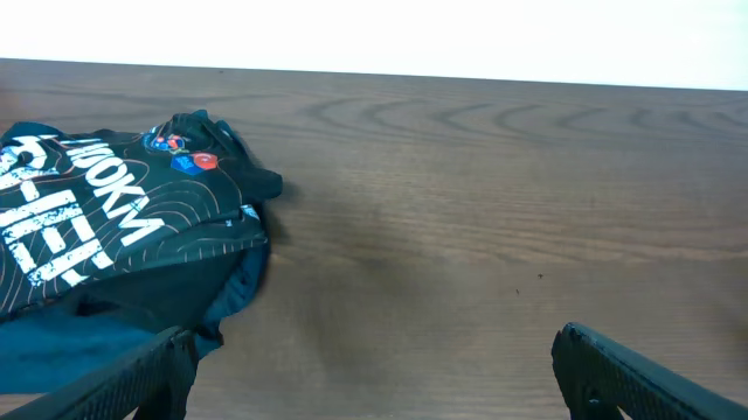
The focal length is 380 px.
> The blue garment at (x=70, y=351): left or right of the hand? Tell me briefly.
The blue garment at (x=70, y=351) lies to the gripper's left.
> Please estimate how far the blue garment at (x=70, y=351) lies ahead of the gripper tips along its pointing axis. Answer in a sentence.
Ignoring sideways offset, the blue garment at (x=70, y=351) is ahead of the fingertips along the tool axis by 163 millimeters.
